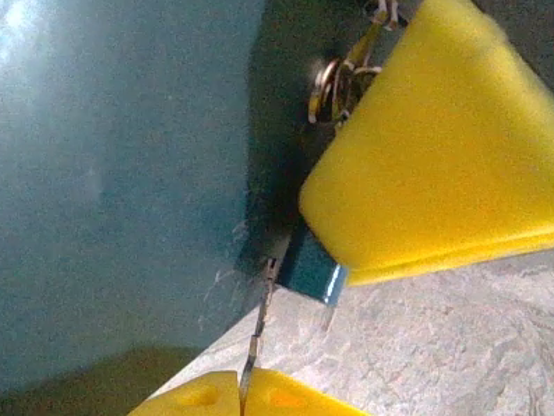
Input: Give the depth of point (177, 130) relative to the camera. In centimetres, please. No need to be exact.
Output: 6
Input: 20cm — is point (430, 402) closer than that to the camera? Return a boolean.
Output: False
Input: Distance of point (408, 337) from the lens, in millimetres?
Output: 267
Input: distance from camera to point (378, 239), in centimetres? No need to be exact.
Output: 8
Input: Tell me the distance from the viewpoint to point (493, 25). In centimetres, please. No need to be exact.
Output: 7
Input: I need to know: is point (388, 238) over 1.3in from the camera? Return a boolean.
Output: True
